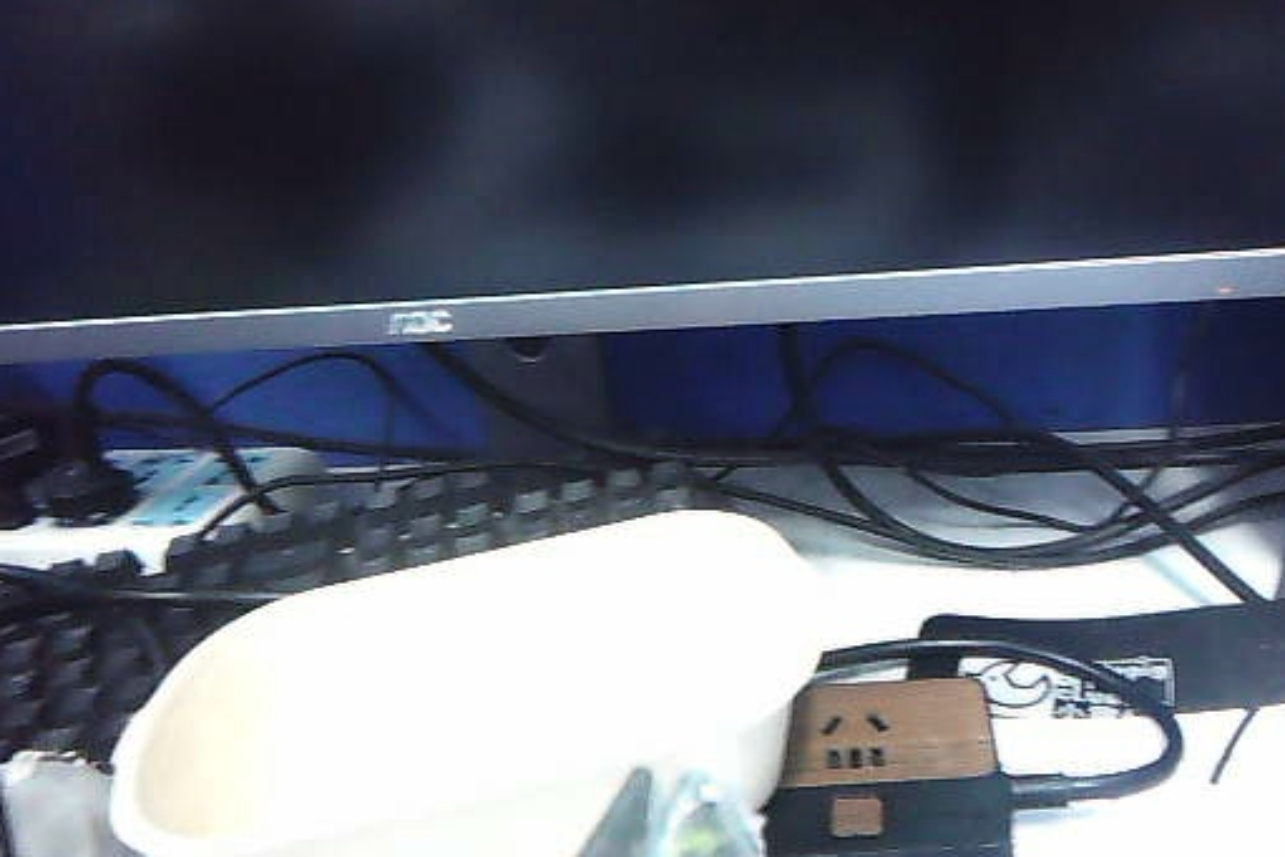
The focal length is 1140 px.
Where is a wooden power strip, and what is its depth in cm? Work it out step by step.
Location: (888, 747)
Edge pixels: (767, 816), (1010, 804)
Size in the image = √((1010 − 767)² + (816 − 804)²) = 243 px
Real size ≈ 6.7 cm
Depth = focal length × real size / size in the image = 1140 × 6.7 / 243 = 31.4 cm
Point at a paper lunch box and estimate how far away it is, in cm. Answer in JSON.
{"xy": [433, 742], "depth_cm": 36.4}
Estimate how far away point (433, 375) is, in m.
0.60
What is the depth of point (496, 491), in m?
0.48
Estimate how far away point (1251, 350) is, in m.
0.55
